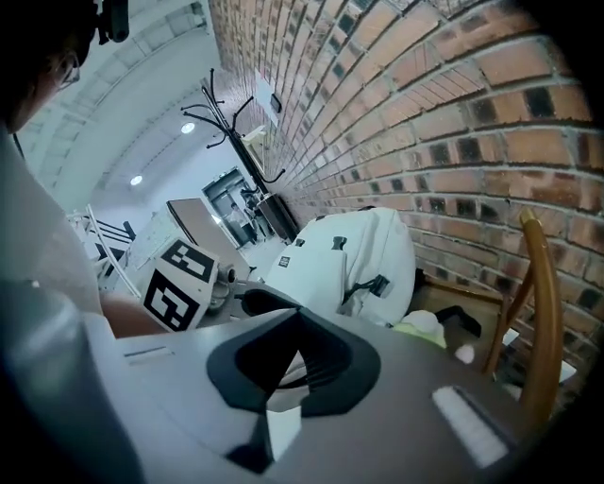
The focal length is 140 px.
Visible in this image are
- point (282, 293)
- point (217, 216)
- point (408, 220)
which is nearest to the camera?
point (282, 293)

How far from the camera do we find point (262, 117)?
0.921m

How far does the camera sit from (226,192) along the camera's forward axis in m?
4.785

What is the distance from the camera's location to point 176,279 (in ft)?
0.313

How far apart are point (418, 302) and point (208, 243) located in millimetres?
2547

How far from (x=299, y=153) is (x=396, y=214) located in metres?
0.787

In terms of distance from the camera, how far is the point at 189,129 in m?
3.534

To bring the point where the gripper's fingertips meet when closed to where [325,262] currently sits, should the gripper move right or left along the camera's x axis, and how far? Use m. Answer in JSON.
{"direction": "right", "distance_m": 0.053}

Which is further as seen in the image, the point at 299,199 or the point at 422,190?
the point at 299,199

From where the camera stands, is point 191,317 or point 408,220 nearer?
point 191,317

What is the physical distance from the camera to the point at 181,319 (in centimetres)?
9.1

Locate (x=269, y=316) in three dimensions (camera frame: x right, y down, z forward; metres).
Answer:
(-0.023, 0.054, 0.092)

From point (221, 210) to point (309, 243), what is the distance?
554.3 cm

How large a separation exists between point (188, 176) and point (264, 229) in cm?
353.8

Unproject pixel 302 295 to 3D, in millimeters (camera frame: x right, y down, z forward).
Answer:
(1, 113, 274)

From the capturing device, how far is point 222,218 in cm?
489.6

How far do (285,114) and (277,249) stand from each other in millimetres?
2754

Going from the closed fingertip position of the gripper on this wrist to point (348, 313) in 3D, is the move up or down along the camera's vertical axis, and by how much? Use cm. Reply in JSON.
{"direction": "down", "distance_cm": 7.1}

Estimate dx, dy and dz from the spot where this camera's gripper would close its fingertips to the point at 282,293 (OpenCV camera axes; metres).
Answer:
(-0.023, 0.032, 0.109)

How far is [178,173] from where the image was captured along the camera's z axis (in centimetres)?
390.5

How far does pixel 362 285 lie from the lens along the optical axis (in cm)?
21.6

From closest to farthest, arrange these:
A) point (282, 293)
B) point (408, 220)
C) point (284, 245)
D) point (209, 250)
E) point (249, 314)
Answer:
point (249, 314) < point (282, 293) < point (408, 220) < point (209, 250) < point (284, 245)

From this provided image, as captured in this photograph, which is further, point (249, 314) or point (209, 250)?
point (209, 250)

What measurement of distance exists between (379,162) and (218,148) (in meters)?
5.778

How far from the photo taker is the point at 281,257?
0.398 meters

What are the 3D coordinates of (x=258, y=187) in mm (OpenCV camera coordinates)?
(-223, -265, 686)

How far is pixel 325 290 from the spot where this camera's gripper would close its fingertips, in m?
0.149
